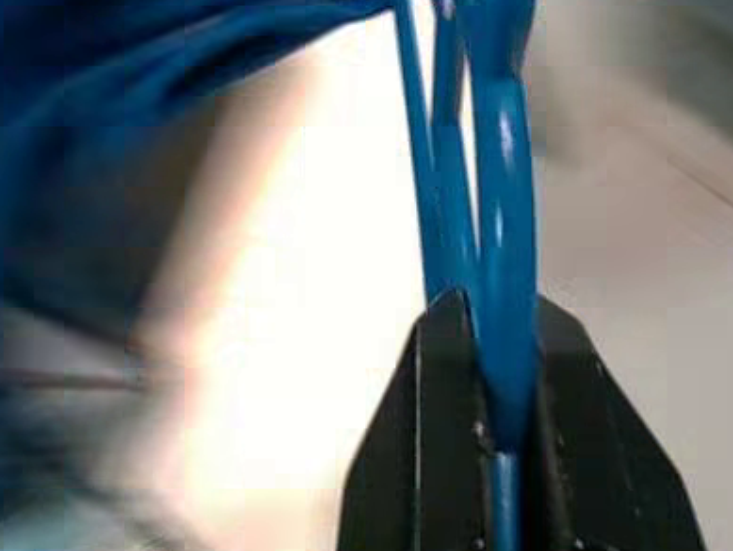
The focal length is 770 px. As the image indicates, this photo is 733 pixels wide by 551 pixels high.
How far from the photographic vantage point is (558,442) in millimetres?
68

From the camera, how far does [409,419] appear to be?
73mm

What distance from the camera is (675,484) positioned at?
0.068m

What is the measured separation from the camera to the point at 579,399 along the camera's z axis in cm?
7.1

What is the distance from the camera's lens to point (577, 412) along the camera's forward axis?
0.070 meters

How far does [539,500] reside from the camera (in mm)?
66

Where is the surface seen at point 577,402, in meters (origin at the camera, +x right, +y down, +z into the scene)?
(0.020, 0.012, 0.071)

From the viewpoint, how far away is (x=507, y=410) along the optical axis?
7.4cm

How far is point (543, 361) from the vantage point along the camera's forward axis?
0.244 ft

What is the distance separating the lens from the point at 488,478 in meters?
0.069
